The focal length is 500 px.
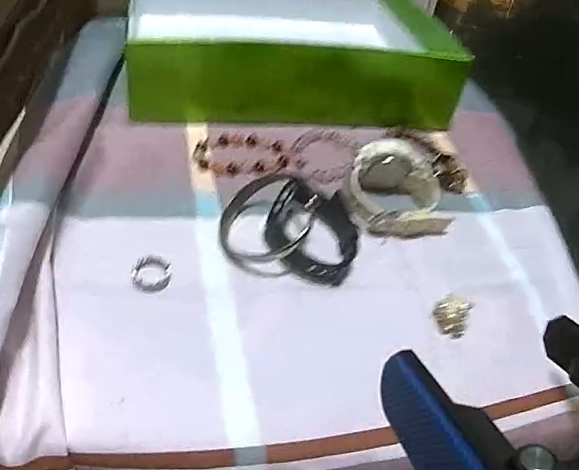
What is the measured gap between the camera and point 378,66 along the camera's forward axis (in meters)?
0.358

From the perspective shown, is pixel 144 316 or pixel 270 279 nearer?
pixel 144 316

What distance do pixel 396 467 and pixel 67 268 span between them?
0.675 ft

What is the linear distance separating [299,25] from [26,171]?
1.177ft

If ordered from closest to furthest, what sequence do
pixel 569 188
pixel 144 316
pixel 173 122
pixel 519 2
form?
pixel 144 316 → pixel 173 122 → pixel 569 188 → pixel 519 2

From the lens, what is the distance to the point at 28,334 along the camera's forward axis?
0.709 feet

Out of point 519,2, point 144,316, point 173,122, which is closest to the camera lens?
point 144,316

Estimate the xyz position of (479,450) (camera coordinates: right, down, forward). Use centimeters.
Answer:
(3.7, 3.9, 8.2)

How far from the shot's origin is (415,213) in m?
0.324

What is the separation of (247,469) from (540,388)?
0.180 m

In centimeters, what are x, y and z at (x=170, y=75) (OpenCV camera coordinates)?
(-8.0, -11.1, 32.8)

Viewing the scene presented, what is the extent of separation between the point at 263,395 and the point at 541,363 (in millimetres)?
177

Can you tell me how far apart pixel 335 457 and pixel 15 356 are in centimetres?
16.1

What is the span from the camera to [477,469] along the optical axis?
7.8 centimetres

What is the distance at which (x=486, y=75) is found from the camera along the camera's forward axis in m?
1.188

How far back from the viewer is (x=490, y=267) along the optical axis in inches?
12.70

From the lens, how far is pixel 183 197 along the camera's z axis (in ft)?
1.020

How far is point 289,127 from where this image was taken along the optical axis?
38.2 centimetres

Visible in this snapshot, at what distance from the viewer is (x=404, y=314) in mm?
283

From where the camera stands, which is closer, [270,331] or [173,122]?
[270,331]

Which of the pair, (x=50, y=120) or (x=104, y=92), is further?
(x=104, y=92)

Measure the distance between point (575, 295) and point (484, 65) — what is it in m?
1.045

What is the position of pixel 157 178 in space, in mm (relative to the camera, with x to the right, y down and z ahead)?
(-86, -37, 318)
